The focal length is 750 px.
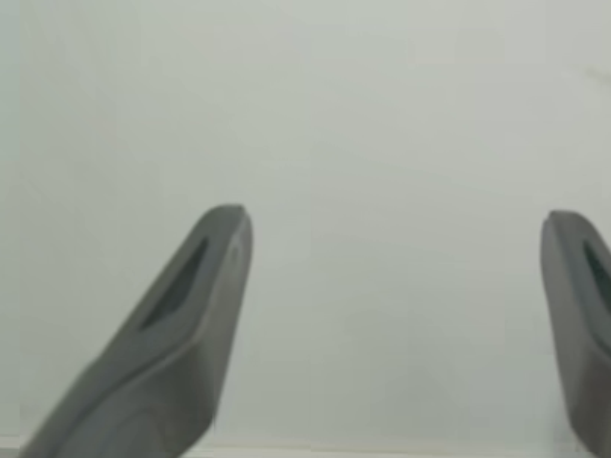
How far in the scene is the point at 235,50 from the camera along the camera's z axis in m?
0.584

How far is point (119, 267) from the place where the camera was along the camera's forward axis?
70.1cm

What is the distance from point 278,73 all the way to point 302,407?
0.326 meters

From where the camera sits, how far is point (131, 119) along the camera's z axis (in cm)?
63.3

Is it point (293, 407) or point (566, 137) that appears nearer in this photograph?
point (566, 137)

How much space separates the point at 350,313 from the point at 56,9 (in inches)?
13.79

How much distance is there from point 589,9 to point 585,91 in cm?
6.1

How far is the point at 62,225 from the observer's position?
696 millimetres

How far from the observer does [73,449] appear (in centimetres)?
7.4

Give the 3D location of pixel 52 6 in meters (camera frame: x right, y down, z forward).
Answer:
(-0.201, -0.178, 0.606)

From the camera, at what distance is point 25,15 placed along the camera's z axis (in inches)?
24.20

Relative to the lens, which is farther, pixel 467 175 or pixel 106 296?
pixel 106 296

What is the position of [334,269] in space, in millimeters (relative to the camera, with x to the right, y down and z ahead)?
(25, 35, 649)

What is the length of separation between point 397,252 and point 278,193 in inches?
4.45

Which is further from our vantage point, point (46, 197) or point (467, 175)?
point (46, 197)

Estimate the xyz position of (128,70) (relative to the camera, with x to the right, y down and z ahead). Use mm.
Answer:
(-143, -129, 614)

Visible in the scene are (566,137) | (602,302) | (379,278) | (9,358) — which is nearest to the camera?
(602,302)

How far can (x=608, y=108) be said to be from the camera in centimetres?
52.9

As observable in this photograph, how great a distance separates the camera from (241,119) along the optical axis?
0.608 metres

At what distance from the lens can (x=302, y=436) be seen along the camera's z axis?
0.740m

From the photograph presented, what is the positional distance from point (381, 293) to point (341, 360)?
0.083m

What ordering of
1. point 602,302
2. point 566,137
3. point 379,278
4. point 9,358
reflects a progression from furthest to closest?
point 9,358 → point 379,278 → point 566,137 → point 602,302

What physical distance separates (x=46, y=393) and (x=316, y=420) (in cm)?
27.7
